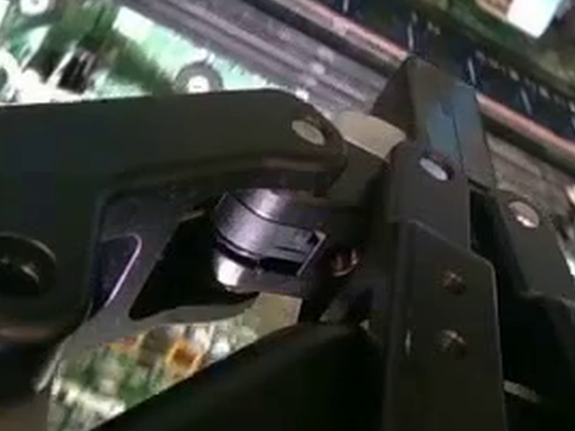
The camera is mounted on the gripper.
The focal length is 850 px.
Depth of the spot at pixel x=264, y=372 from the viewer? Give it in millimetres.
81 mm

Not the pixel distance, the real one: how far is the spot at pixel x=264, y=372 from the spot at pixel x=546, y=183? Give it in millimetres.
155 mm

Out of the spot at pixel x=275, y=406 and the spot at pixel x=239, y=174, which is closer in?
the spot at pixel x=275, y=406

Estimate the distance between the camera and the spot at pixel x=325, y=335. Give it in millimetres.
88 mm

Looking at this photo, what's the depth of the spot at pixel x=331, y=194? Give it in millimetres.
112 mm

Find which of the spot at pixel x=546, y=183 and the spot at pixel x=82, y=202 lies farther from the camera.
the spot at pixel x=546, y=183

